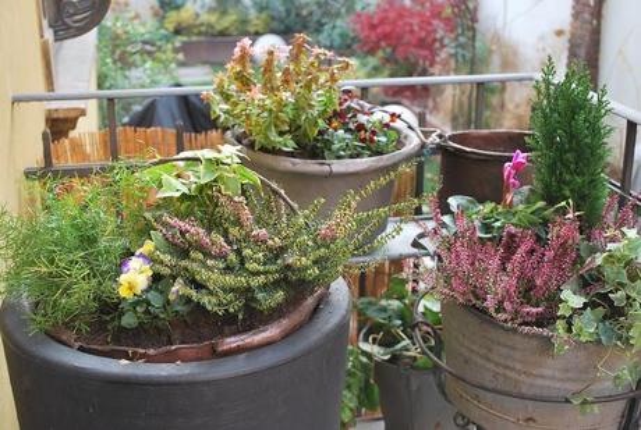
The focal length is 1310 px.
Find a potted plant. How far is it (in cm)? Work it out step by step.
Position in the image: (307, 124)
Opposite edges: (220, 74), (390, 185)
Size in pixels = √((390 − 220)² + (185 − 74)²) = 203 px
Physical size ≈ 38.1 cm
Distance = focal length × physical size / size in pixels = 1310 × 38.1 / 203 = 245.9 cm
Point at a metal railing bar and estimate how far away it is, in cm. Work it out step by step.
Position in the image: (199, 89)
Opposite edges: (11, 98), (534, 77)
Size in pixels = √((534 − 11)² + (98 − 77)²) = 523 px
Physical size ≈ 107.9 cm
Distance = focal length × physical size / size in pixels = 1310 × 107.9 / 523 = 270.3 cm
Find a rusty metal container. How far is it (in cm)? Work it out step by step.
Position in the image: (478, 163)
Opposite edges: (439, 191), (528, 132)
Size in pixels = √((528 − 439)² + (191 − 132)²) = 107 px
Physical size ≈ 20.7 cm
Distance = focal length × physical size / size in pixels = 1310 × 20.7 / 107 = 253.4 cm
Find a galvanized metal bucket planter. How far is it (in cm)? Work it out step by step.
Position in the image: (333, 174)
Opposite edges: (247, 166), (420, 153)
Size in pixels = √((420 − 247)² + (166 − 153)²) = 173 px
Physical size ≈ 32.0 cm
Distance = focal length × physical size / size in pixels = 1310 × 32.0 / 173 = 242.3 cm
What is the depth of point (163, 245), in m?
1.916
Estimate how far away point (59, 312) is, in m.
1.868
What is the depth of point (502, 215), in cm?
222.8
